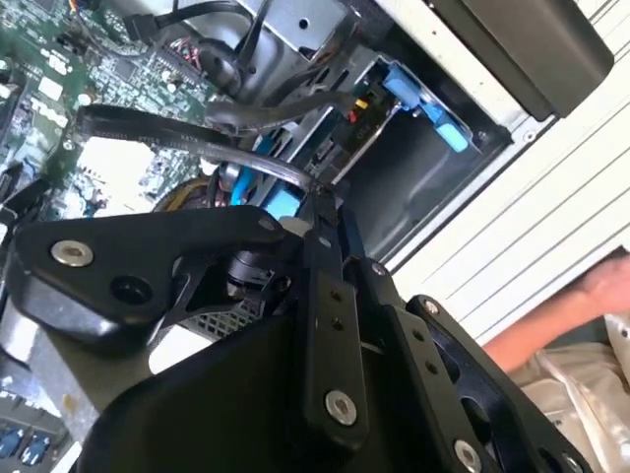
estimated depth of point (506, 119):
160mm
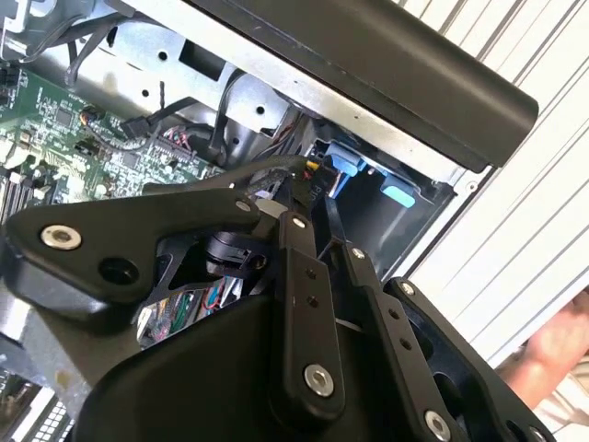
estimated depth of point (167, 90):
283mm
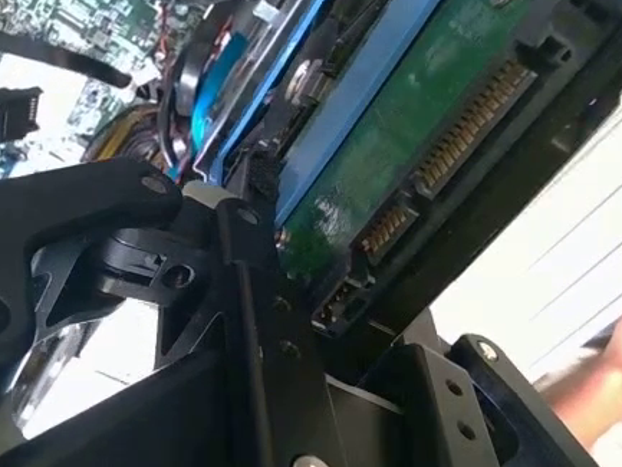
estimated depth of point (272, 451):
64mm
